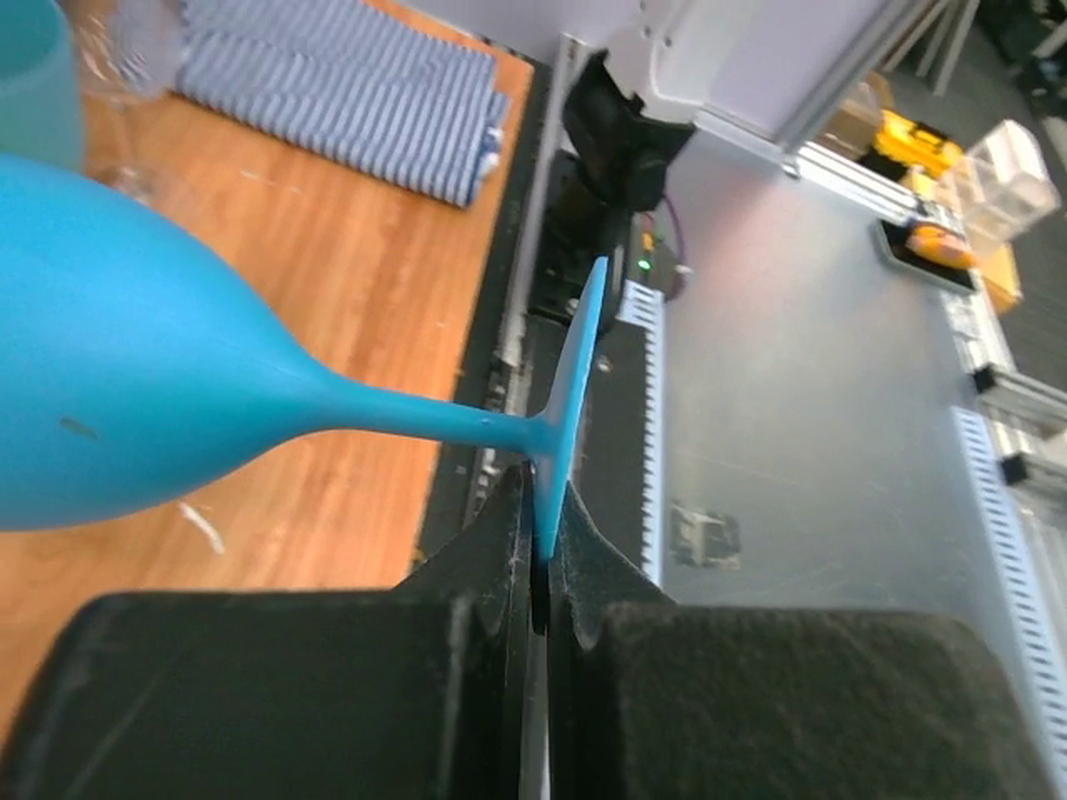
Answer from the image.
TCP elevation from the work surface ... 9 inches
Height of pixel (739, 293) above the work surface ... 0 inches
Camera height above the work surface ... 14 inches
